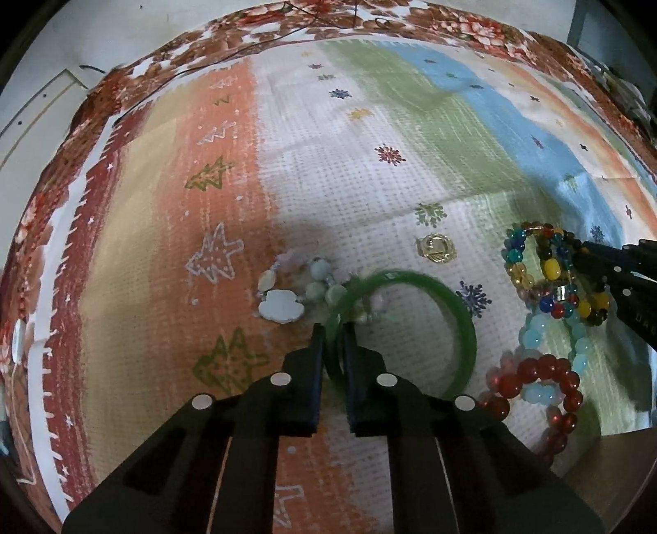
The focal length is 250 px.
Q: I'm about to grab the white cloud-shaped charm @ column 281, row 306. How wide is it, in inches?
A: around 0.9 in
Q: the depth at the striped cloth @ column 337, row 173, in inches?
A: around 6.3 in
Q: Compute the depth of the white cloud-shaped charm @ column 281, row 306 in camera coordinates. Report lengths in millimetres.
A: around 122 mm
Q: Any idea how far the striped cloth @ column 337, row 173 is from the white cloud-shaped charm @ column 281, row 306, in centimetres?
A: around 9.5 cm
